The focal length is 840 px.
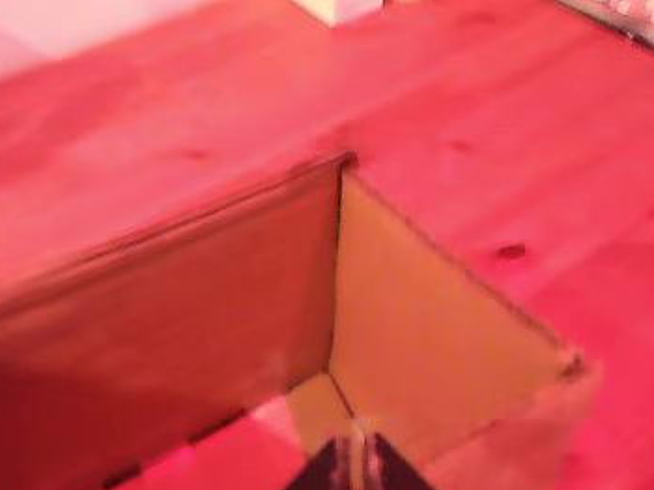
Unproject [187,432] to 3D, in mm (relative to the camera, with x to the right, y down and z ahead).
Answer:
(-59, 79, 351)

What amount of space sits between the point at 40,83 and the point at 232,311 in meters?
0.364

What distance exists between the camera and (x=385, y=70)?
24.41 inches

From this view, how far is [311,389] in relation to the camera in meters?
0.376

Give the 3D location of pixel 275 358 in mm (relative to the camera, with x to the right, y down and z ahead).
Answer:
(-21, 46, 343)

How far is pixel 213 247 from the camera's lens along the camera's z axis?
0.874 feet

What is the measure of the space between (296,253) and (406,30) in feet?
1.336

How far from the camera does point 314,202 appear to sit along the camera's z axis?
0.918 feet

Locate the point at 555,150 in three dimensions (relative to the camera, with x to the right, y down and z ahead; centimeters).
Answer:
(15.1, -6.2, 56.0)

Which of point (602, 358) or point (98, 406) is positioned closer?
point (98, 406)

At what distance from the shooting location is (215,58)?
622 mm

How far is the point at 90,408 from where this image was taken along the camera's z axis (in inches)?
11.45

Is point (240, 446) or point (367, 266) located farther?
point (240, 446)

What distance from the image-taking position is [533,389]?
23.3cm

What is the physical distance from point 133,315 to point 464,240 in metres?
0.271

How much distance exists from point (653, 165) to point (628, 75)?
10.3 cm

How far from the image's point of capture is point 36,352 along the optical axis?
25.1 centimetres

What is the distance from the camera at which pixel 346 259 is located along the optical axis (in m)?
0.302

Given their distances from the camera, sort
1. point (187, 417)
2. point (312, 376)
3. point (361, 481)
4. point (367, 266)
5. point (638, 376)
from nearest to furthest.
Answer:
point (361, 481), point (367, 266), point (187, 417), point (312, 376), point (638, 376)

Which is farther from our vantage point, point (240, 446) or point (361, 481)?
point (240, 446)

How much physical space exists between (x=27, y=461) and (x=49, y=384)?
4.3cm

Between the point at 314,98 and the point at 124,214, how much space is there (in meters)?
0.167

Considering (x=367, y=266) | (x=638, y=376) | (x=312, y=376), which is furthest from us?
(x=638, y=376)
